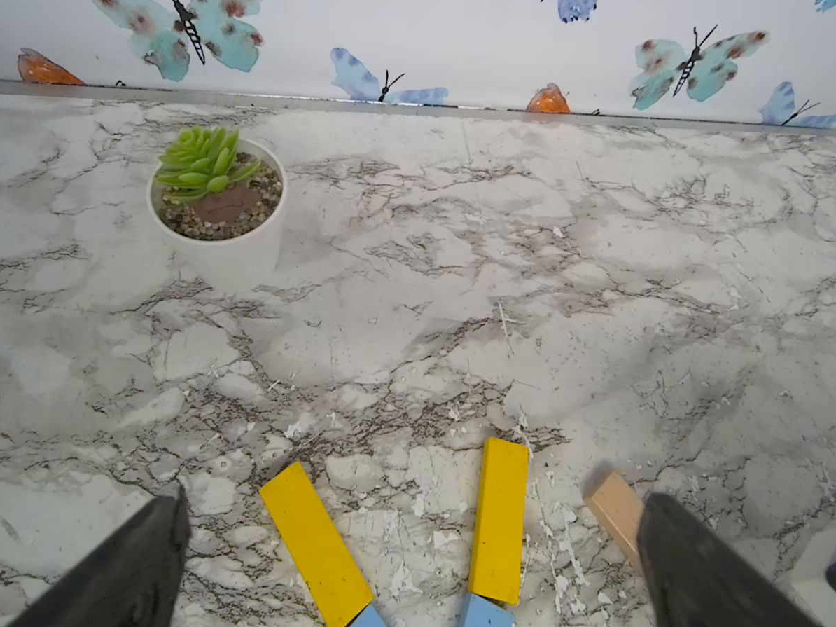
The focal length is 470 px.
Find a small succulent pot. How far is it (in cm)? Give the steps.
Pixel: (235, 263)
Edge pixels: (147, 198), (283, 219)
Size in the image = √((283 − 147)² + (219 − 198)²) = 138 px
Real size ≈ 9.1 cm
Depth = focal length × real size ÷ size in the image = 470 × 9.1 ÷ 138 = 31.0 cm
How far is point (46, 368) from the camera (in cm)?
33.1
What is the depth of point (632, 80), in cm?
55.8
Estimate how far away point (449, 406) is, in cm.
36.1
